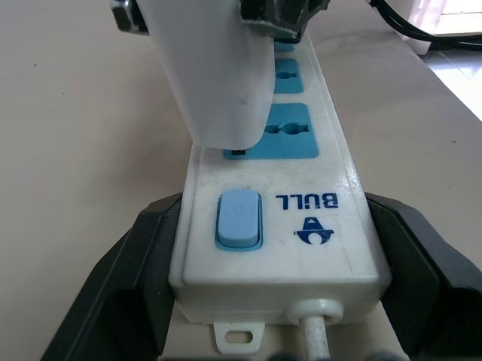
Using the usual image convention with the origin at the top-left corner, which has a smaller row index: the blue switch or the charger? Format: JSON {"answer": "the charger"}
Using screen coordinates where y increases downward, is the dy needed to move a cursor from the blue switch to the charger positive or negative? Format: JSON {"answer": "negative"}
